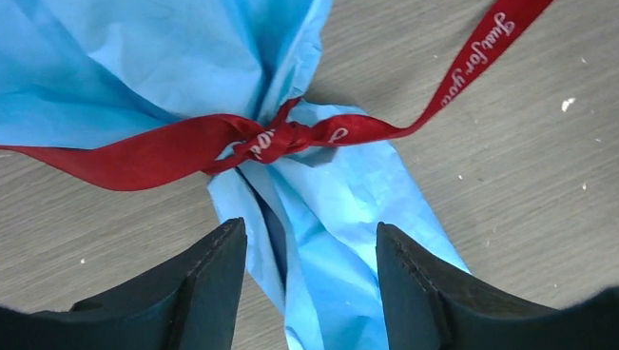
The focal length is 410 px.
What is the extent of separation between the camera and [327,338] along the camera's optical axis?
7.99 inches

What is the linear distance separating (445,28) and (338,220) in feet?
0.428

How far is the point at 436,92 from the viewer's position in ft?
0.801

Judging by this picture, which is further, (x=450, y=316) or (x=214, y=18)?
(x=214, y=18)

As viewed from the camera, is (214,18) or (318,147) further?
(318,147)

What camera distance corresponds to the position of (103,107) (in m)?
0.167

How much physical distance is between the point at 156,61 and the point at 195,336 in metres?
0.097

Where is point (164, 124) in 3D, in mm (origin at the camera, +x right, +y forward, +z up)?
(-57, 164, 20)

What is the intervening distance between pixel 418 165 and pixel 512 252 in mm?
101

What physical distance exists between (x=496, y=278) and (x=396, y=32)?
18.6 cm

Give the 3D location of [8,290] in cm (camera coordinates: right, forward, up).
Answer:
(-17.8, 24.2, -6.8)

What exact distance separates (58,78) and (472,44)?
0.697 feet

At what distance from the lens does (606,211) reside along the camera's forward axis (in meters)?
0.288

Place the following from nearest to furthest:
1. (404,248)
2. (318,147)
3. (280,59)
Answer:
(404,248) < (280,59) < (318,147)

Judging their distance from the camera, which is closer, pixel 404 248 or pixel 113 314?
pixel 113 314

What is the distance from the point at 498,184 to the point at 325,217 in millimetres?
142

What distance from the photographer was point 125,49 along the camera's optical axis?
0.449 feet

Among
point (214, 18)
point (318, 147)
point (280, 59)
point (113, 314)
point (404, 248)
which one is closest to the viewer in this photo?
point (113, 314)

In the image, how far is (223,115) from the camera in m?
0.163

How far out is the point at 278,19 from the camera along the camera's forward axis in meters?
0.167

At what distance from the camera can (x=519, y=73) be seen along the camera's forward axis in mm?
250

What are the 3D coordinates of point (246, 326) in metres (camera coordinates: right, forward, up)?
(-0.042, 0.273, -0.101)

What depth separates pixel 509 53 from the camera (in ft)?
0.804
